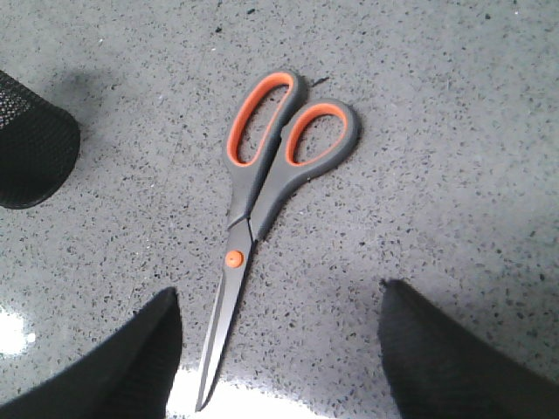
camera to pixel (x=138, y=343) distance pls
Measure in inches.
about 3 inches

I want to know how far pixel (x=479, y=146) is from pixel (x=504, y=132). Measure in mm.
about 14 millimeters

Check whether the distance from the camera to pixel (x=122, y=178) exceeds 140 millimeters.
yes

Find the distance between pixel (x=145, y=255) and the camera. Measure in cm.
about 27 centimeters

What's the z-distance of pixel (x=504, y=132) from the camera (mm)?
about 230 millimeters

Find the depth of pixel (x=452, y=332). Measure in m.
about 0.09 meters

